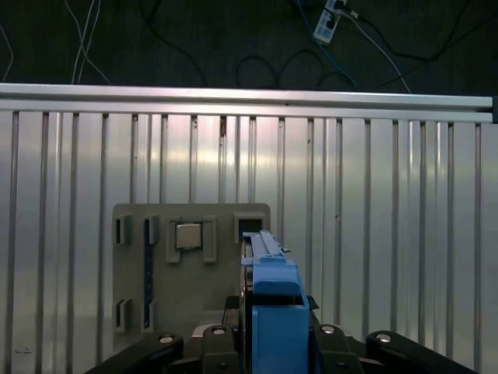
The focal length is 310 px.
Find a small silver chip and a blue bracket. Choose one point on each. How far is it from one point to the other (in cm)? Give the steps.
Small silver chip: pixel (188, 234), depth ≈ 39.9 cm
Blue bracket: pixel (275, 308), depth ≈ 11.0 cm
Gap across the image ≈ 8.7 cm
Depth gap = 39.9 - 11.0 = 28.9 cm
Straight-line distance = sqrt(gap across the image^2 + depth gap^2) = sqrt(8.7^2 + 28.9^2) = 30.2 cm
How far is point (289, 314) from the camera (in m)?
0.11
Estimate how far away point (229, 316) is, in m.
0.13
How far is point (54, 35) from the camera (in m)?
1.26
